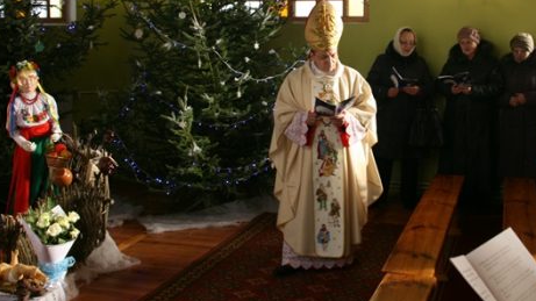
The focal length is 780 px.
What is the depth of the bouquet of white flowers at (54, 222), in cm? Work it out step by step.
Opposite edges: (22, 218), (79, 218)
Real span ≈ 31.1 cm
Span in pixels = 79 - 22 = 57 px
Depth = focal length · real span / span in pixels = 780 · 31.1 / 57 = 425.6 cm
